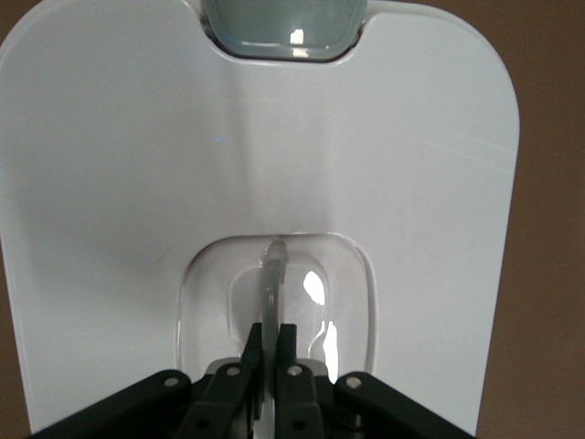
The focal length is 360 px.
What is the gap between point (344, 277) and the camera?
247 mm

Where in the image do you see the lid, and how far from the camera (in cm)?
[119, 184], 21.1 cm

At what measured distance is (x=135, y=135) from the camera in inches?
8.20

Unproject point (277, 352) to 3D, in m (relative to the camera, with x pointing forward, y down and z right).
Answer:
(0.136, 0.050, -0.007)

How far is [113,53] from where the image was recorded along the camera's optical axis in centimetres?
19.4

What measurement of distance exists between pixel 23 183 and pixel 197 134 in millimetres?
102

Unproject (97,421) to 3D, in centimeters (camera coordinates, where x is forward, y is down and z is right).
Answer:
(9.3, 5.3, -5.3)

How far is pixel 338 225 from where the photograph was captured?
24.2 centimetres

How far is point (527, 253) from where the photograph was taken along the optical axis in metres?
0.339

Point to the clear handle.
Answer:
(272, 283)

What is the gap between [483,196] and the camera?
0.814 ft

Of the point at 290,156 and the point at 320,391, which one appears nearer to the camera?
the point at 320,391

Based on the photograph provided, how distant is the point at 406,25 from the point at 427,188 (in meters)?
0.103

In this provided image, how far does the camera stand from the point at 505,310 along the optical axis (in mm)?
344

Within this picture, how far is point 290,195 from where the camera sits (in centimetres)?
23.1

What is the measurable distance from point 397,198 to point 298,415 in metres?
0.179

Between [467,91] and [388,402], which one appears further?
[467,91]

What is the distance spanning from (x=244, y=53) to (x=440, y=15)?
0.404 feet

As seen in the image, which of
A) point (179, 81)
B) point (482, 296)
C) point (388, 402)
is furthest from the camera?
point (482, 296)
